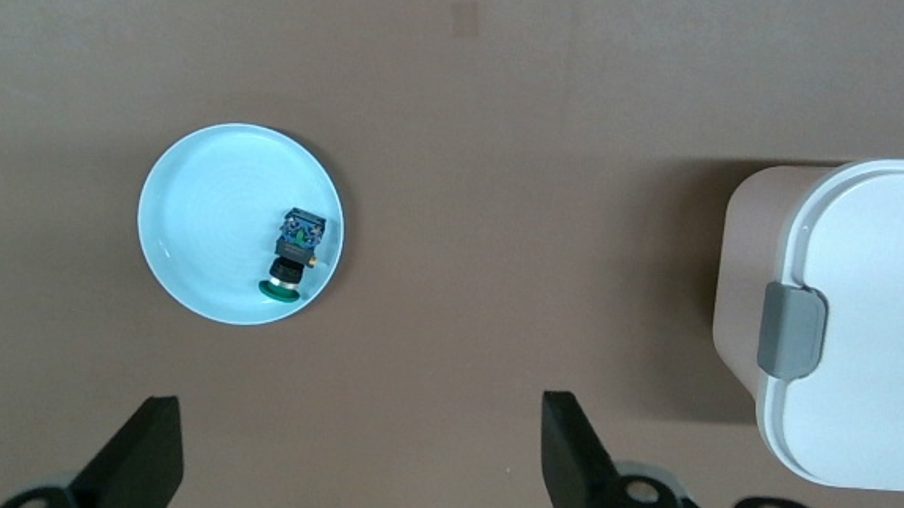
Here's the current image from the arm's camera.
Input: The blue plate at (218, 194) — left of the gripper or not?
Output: yes
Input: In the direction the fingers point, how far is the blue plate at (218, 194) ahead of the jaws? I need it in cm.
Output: about 39.1 centimeters
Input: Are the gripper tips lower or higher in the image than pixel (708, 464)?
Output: higher
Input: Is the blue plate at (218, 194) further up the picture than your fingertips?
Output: yes
